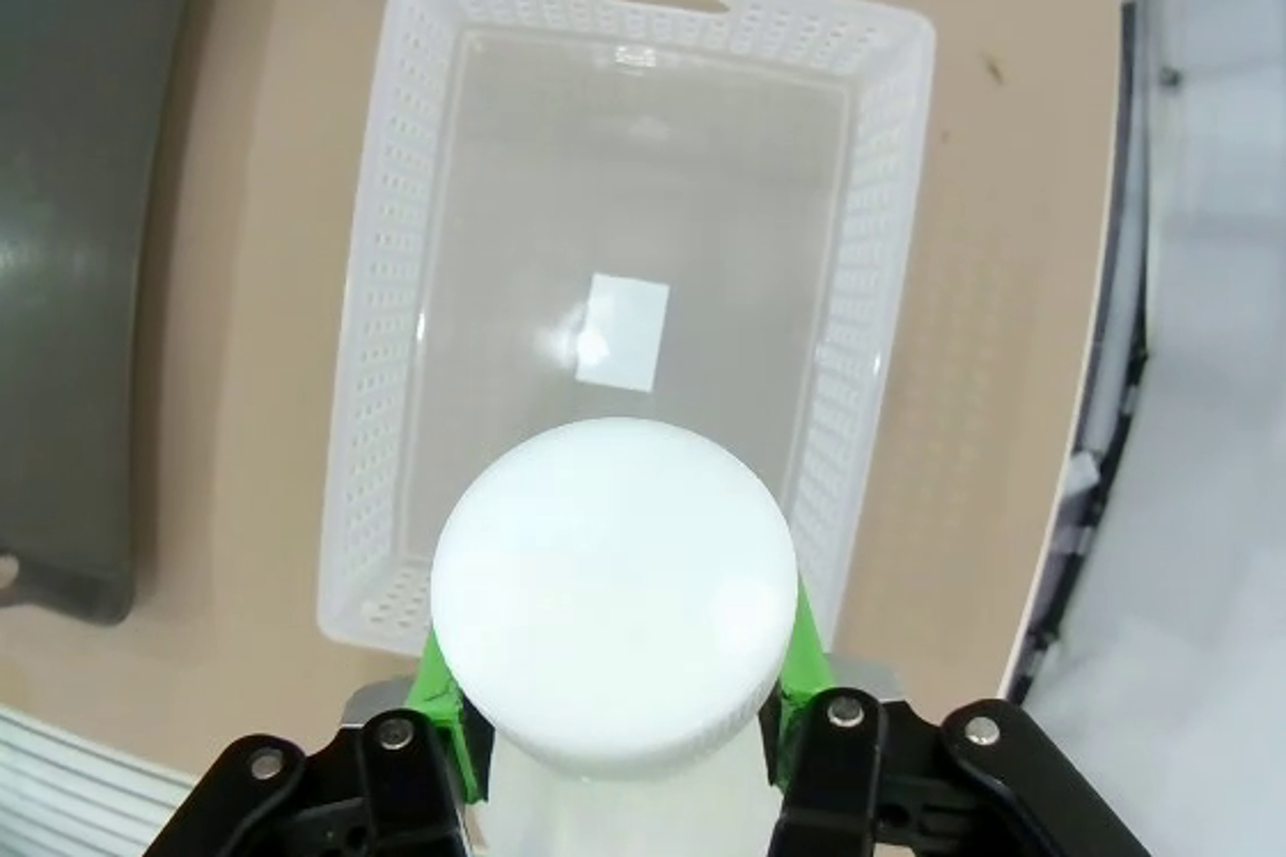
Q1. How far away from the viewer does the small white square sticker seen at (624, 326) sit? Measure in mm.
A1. 382 millimetres.

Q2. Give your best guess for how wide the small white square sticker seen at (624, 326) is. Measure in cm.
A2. 3.8 centimetres.

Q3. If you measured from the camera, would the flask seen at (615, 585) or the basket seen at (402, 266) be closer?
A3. The flask.

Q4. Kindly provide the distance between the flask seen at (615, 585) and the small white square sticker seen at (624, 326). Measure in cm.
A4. 27.9 centimetres.

